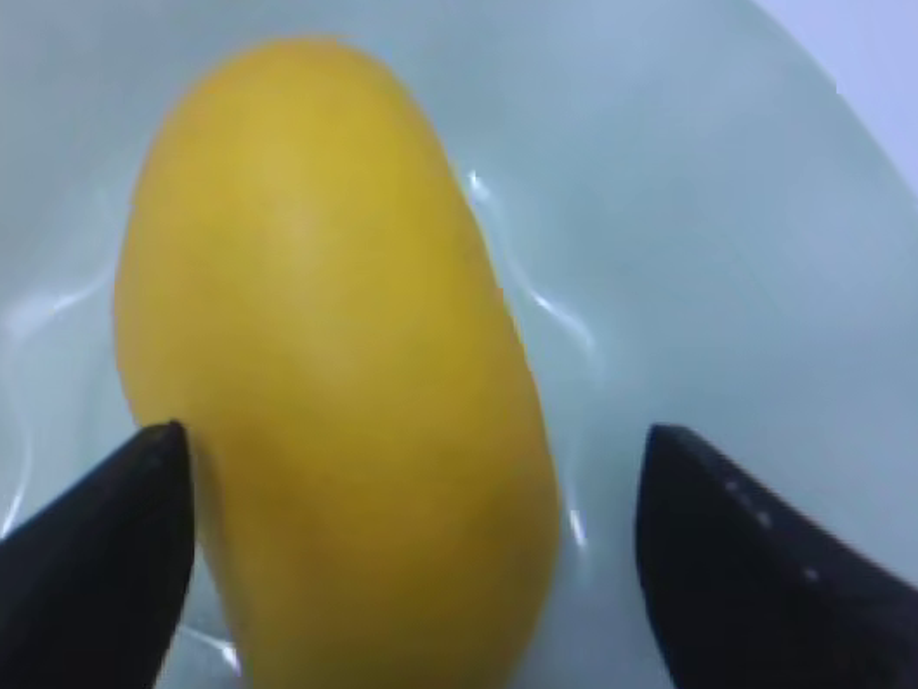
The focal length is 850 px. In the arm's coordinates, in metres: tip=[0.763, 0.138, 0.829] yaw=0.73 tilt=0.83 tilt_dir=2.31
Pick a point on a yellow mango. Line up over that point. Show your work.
Yellow mango: at (334, 358)
Where the gripper would land: (408, 482)
Offset right in the image ≈ -0.010 m
Offset up in the image ≈ 0.013 m
Image right, in the arm's axes = (cos(yaw), sin(yaw)) = (cos(0.73), sin(0.73)) = (0.745, 0.667)
Image up, in the arm's axes = (-sin(yaw), cos(yaw)) = (-0.667, 0.745)
Move = offset right × image right + offset up × image up = -0.010 × (0.745, 0.667) + 0.013 × (-0.667, 0.745) = (-0.016, 0.003) m
Target = tip + move = (0.763, 0.138) + (-0.016, 0.003) = (0.747, 0.141) m
Length of the move = √((-0.016)² + 0.003²) = 0.016 m
Lined up already (within 0.02 m)? 0.016 < 0.02, so yes
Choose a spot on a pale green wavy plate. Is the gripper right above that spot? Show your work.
Pale green wavy plate: at (703, 184)
Where the gripper would land: (408, 482)
Offset right in the image ≈ 0.053 m
Offset up in the image ≈ 0.055 m
Image right, in the arm's axes = (cos(yaw), sin(yaw)) = (cos(0.73), sin(0.73)) = (0.745, 0.667)
Image up, in the arm's axes = (-sin(yaw), cos(yaw)) = (-0.667, 0.745)
Move = offset right × image right + offset up × image up = 0.053 × (0.745, 0.667) + 0.055 × (-0.667, 0.745) = (0.003, 0.076) m
Target = tip + move = (0.763, 0.138) + (0.003, 0.076) = (0.766, 0.214) m
Length of the move = √(0.003² + 0.076²) = 0.076 m
Lined up (within 0.02 m)? 0.076 ≥ 0.02, so no
